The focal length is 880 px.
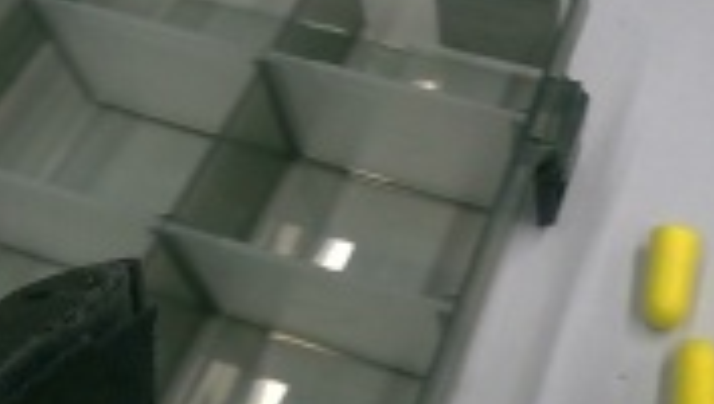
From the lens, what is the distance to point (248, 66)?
0.219 metres

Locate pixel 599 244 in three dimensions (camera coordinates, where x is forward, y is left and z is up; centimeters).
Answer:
(22.1, -6.3, -1.1)

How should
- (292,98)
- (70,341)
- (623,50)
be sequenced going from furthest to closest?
(623,50), (292,98), (70,341)

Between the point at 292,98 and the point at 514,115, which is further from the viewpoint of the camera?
the point at 292,98

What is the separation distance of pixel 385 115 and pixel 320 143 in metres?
0.028

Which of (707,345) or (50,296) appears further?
(707,345)

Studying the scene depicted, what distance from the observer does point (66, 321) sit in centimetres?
7.7

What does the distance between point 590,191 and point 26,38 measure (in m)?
0.149

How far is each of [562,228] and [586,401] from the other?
0.048 metres

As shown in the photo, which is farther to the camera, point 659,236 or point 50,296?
point 659,236

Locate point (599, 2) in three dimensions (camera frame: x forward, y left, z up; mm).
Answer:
(266, -75, 62)

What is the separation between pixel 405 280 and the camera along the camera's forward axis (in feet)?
0.728

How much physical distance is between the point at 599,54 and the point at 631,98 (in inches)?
0.74

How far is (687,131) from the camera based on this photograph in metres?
0.235

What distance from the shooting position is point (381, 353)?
0.202 m

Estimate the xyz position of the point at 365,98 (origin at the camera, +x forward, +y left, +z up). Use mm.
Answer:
(209, -3, 24)

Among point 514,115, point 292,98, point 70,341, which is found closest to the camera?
point 70,341

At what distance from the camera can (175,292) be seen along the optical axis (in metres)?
0.202

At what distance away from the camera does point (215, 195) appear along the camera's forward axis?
209mm

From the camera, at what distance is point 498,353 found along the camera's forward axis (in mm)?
210

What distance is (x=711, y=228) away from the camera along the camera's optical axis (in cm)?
21.9

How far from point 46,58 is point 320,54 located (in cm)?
7.1

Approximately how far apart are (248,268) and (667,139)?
12.2cm
